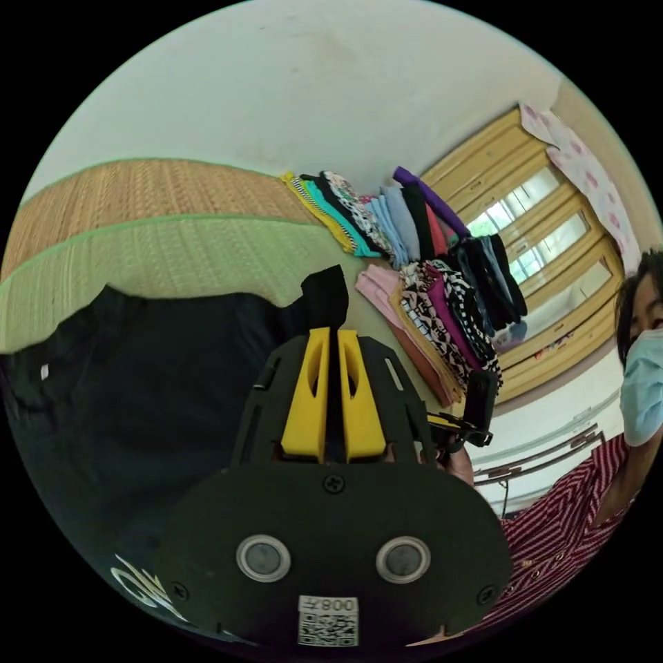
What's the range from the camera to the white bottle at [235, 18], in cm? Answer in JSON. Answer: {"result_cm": null}
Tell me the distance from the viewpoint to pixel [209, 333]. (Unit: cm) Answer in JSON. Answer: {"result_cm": 19.7}
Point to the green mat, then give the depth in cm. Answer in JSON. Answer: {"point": [173, 255], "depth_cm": 19.9}
